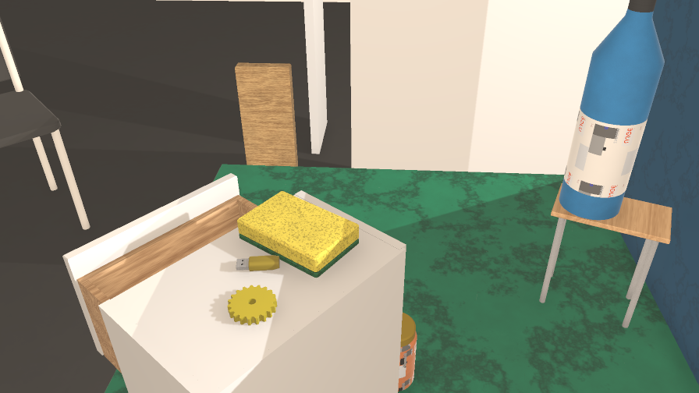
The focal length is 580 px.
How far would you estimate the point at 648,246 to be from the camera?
0.91 metres

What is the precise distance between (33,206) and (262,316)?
7.511ft

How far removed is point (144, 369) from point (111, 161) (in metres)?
2.44

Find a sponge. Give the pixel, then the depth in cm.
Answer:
(299,233), 55.9 cm

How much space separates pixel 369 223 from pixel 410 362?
0.41 meters

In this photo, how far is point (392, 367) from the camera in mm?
661

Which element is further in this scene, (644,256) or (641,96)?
(644,256)

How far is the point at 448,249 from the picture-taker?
3.574ft

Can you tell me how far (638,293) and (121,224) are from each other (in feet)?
6.41

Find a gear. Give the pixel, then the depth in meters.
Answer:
[252,305], 0.502 meters

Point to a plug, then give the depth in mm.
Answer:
[258, 263], 545 mm

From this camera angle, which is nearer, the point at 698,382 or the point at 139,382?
the point at 139,382

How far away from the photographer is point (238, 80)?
219.1 cm

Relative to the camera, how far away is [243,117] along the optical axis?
2.27m

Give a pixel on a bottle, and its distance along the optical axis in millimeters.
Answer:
[613, 115], 761 millimeters

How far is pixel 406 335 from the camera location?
77.0cm

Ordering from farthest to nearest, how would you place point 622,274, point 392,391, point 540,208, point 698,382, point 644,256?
1. point 540,208
2. point 622,274
3. point 644,256
4. point 698,382
5. point 392,391

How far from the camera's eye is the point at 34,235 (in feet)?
7.36

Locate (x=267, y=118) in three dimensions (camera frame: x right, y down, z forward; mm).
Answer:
(-321, -306, 2271)

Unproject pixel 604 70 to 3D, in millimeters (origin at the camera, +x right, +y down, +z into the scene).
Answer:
(329, -162, 743)

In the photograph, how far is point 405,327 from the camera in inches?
30.75
